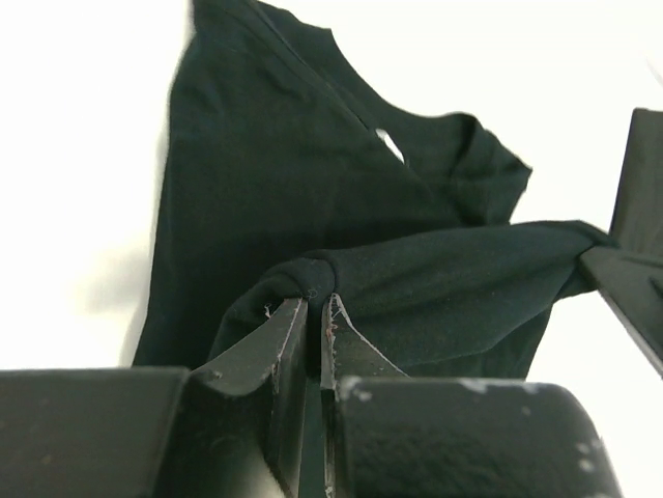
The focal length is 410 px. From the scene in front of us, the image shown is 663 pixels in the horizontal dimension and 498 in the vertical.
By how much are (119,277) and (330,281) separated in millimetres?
98

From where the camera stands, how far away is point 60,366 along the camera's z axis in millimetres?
170

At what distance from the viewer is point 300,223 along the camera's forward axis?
0.727ft

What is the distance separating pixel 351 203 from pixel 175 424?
21.6 centimetres

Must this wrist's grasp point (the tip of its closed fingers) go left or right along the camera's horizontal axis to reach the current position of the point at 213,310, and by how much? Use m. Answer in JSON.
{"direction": "left", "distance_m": 0.051}

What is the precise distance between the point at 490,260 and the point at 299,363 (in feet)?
0.48

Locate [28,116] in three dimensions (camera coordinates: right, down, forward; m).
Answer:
(-0.112, -0.051, 0.150)

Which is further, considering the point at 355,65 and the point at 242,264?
the point at 355,65

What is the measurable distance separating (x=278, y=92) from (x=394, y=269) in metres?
0.11

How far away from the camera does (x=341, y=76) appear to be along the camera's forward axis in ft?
0.75

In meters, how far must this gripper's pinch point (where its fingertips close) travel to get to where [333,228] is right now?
0.09

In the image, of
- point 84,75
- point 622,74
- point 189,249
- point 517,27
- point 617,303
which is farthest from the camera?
point 622,74

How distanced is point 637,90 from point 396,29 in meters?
0.42

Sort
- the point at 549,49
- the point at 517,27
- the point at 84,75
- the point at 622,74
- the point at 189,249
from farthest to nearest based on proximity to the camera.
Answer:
the point at 622,74, the point at 549,49, the point at 517,27, the point at 189,249, the point at 84,75

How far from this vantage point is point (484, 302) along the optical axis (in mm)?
211

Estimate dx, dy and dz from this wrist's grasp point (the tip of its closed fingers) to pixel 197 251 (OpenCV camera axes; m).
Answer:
(-0.057, -0.018, 0.041)

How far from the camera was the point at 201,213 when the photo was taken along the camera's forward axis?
0.19m

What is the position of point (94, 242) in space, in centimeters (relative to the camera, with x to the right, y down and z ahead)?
(-9.8, -0.5, 17.0)

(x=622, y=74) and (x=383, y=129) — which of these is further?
(x=622, y=74)

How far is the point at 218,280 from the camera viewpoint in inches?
7.76

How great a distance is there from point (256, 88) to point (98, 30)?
6.9 centimetres

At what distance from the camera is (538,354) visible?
445mm

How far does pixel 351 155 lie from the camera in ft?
0.77

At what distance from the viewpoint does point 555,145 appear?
392mm

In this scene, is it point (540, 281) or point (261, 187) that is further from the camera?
point (540, 281)

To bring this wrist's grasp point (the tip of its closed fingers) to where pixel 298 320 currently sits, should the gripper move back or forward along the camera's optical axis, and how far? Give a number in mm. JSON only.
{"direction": "back", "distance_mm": 39}

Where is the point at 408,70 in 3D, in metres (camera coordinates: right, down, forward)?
(0.051, -0.118, 0.260)
